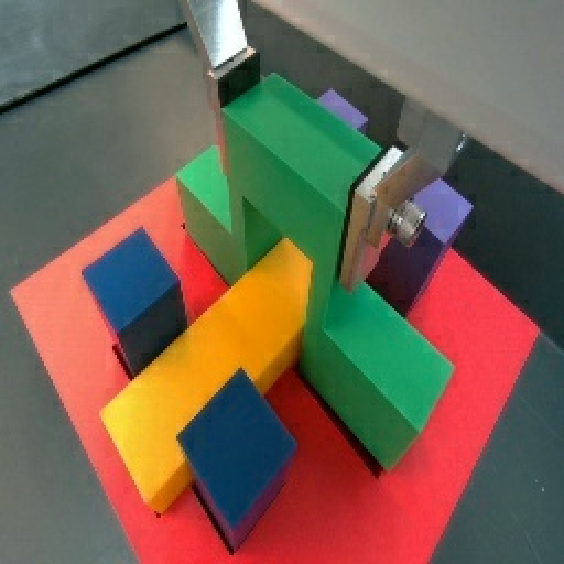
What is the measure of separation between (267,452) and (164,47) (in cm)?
41.3

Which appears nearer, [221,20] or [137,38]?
[221,20]

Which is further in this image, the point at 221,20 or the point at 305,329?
the point at 305,329

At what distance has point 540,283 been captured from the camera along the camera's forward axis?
0.268m

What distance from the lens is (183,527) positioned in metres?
0.155

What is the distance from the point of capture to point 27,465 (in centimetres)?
20.8

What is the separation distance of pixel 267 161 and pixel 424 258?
3.91 inches

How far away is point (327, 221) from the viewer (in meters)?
0.116

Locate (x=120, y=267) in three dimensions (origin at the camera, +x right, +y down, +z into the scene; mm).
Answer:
(-67, -4, 147)

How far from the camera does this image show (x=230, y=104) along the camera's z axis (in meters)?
0.134

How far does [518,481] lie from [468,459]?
87 mm

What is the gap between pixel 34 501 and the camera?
0.659 feet

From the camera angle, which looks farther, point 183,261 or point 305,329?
point 183,261

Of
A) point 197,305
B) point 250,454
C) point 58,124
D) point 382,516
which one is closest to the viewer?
point 250,454

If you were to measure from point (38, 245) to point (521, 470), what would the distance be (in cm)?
38.2

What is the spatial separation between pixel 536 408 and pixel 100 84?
0.465 meters

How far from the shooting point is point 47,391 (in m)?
0.229

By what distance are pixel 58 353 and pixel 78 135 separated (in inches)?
8.59

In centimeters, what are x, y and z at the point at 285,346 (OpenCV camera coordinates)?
(0.5, 2.4, 16.8)

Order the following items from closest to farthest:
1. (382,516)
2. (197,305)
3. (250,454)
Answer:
(250,454) → (382,516) → (197,305)

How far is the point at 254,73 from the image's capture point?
13.8cm

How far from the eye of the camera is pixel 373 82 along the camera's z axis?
0.310 m

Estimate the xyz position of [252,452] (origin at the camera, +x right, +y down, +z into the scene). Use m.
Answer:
(-0.008, 0.044, 0.117)
